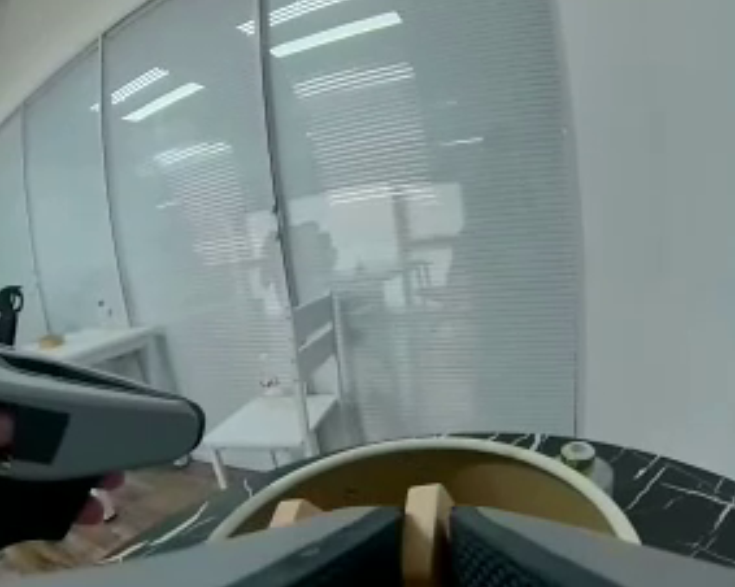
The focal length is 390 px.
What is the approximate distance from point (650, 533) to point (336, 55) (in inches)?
62.42

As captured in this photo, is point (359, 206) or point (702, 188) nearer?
point (702, 188)

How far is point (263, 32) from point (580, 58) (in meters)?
1.203

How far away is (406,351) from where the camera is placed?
1428 mm

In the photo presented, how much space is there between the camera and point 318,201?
145.8 cm

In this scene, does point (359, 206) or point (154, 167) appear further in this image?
point (154, 167)

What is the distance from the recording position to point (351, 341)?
151.4 cm

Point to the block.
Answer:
[422,528]

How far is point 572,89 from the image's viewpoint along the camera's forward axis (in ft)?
3.279

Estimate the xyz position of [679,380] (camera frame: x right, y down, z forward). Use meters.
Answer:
(0.995, 0.277, 0.995)

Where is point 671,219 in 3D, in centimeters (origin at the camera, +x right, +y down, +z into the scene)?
(89.3, -23.6, 94.2)

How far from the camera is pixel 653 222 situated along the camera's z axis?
968 mm

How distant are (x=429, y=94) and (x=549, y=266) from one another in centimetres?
70.0

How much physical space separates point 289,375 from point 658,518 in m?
1.342

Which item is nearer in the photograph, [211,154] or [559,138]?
[559,138]

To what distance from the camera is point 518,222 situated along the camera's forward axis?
1185 millimetres

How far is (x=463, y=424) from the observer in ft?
4.555

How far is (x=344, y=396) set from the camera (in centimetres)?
156.0
